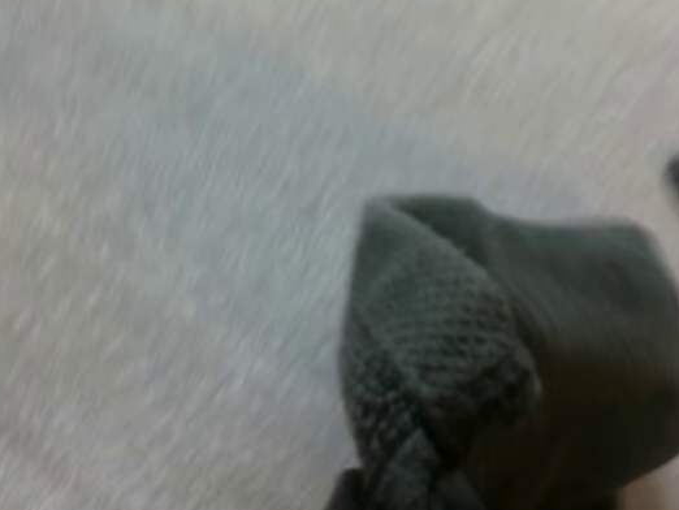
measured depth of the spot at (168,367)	350 millimetres.
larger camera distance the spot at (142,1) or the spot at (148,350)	The spot at (142,1).
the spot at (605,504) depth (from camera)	328 millimetres.
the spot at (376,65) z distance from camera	401 millimetres.
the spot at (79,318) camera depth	355 millimetres.
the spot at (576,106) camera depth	397 millimetres.
